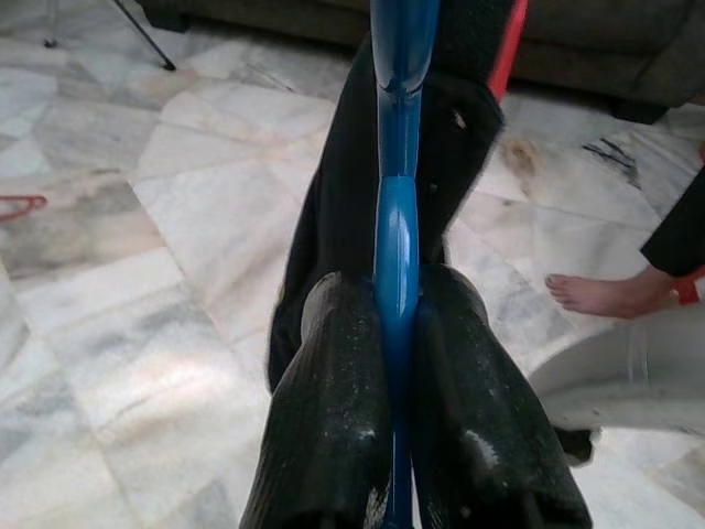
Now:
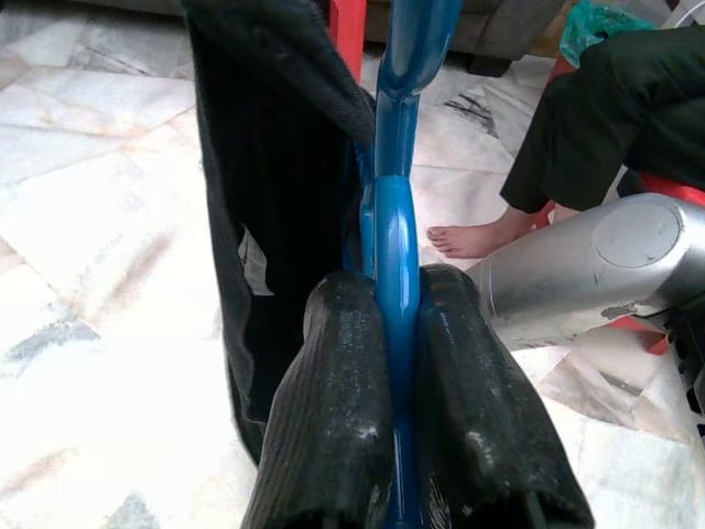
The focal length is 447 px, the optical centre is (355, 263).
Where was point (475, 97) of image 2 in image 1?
[618, 143]
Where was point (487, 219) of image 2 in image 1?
[617, 276]
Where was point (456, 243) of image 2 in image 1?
[576, 295]
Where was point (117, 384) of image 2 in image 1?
[221, 370]
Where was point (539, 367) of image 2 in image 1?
[660, 453]
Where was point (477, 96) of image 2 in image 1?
[621, 142]
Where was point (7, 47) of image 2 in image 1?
[185, 61]
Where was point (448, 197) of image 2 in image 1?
[574, 246]
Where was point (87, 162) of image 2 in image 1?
[230, 164]
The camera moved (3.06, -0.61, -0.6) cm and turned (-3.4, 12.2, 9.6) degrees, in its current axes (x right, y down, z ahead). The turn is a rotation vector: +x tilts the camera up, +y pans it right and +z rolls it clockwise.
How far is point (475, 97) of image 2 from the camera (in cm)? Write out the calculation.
In image 1: (618, 143)
Lens distortion: small
With the camera's turn undone = (618, 143) rotated by (3.4, -12.2, -9.6) degrees = (483, 94)
Disparity in x = 483 - 475 = 8 px, too small to triangulate
Depth by eye: about 145.1 cm
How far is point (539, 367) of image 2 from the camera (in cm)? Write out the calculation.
In image 1: (660, 453)
Lens distortion: small
With the camera's turn undone = (660, 453) rotated by (3.4, -12.2, -9.6) degrees = (554, 364)
Disparity in x = 554 - 539 = 15 px
Pixels from centre = 554 - 355 = 199 px
Depth = (focal length * move right - pixels from centre * move ahead) / disparity = (447 * 3.06 - 199 * (-0.6)) / 15 = (1367.82 - (-119.4)) / 15 = 1487.22 / 15 = 99.1 cm
